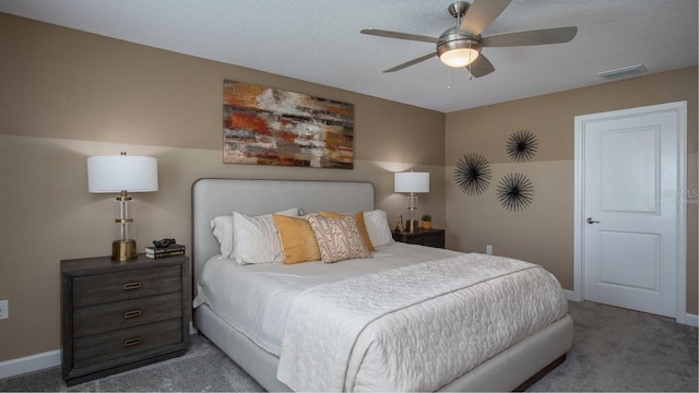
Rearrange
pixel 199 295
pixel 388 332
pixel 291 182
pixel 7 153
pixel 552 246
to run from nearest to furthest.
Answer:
pixel 388 332, pixel 7 153, pixel 199 295, pixel 291 182, pixel 552 246

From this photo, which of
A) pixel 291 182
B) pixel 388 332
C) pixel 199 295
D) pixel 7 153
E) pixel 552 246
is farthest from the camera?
pixel 552 246

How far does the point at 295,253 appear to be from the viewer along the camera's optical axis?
2.88 metres

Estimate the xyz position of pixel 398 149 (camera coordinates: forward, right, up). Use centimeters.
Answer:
(486, 63, 62)

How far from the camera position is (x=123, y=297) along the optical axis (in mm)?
2477

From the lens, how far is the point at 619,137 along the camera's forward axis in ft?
12.7

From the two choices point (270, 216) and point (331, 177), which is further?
point (331, 177)

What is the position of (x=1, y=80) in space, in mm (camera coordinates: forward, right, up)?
(2422, -2260, 756)

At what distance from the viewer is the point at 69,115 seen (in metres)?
2.65

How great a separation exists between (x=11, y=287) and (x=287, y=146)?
2342 mm

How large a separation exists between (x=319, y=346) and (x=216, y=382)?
105cm

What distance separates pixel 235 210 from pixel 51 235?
1284 millimetres

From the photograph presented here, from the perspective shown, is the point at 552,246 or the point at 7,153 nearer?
the point at 7,153

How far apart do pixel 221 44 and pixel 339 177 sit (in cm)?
186

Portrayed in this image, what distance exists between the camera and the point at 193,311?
3150 mm

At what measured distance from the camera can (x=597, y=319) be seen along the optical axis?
11.7ft

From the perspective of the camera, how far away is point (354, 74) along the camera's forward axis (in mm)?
3697

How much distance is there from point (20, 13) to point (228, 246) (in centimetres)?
207

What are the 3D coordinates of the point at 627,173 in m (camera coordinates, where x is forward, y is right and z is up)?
(3.84, 2.86, 0.24)

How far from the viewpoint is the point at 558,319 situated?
2598mm

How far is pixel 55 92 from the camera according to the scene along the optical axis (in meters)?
2.60

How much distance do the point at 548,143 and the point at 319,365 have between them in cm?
391

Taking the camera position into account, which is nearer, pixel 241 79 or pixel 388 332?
pixel 388 332
